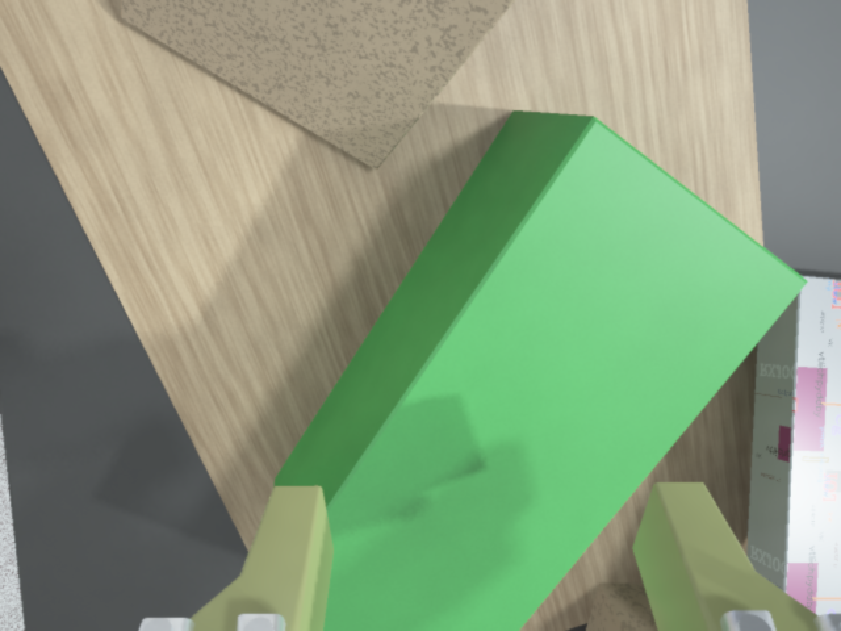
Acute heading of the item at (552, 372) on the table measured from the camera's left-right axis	57 deg
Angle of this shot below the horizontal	68 deg
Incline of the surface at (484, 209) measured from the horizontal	90 deg
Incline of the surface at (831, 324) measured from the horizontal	21 deg
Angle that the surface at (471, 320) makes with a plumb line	90 deg
